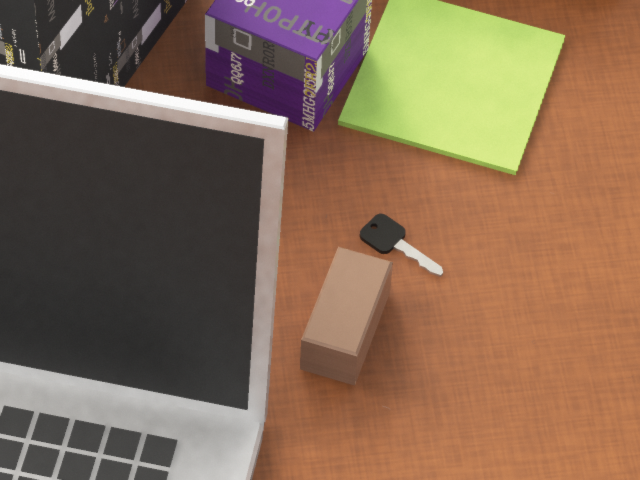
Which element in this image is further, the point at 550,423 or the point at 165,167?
the point at 550,423

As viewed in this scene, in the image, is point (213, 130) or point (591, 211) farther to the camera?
point (591, 211)

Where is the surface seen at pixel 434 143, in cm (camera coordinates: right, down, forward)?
(6.5, -5.5, 131.4)

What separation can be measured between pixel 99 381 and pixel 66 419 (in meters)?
0.026

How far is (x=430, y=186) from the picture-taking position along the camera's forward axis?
130.2 cm

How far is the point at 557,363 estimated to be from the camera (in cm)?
123.7

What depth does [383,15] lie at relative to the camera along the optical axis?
1367 millimetres

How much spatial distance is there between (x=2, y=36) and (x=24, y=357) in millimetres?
167

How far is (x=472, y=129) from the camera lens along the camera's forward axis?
132.1 cm

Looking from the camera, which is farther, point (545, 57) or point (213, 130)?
point (545, 57)

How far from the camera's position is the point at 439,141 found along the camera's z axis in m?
1.315

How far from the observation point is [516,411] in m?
1.219

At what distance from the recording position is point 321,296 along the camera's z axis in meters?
1.219

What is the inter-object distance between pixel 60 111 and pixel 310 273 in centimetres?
24.3

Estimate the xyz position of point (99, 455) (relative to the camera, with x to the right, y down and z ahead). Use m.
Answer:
(-0.112, 0.110, 1.183)

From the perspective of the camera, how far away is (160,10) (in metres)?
1.339

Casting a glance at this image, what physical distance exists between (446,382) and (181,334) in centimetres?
15.5
